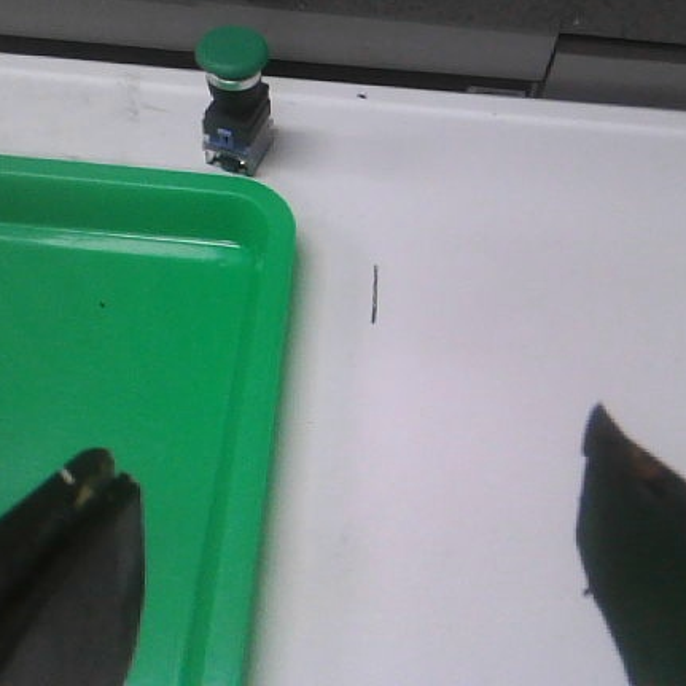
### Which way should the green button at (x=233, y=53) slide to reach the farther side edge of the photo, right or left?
right

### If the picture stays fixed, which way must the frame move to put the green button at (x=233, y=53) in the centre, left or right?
left

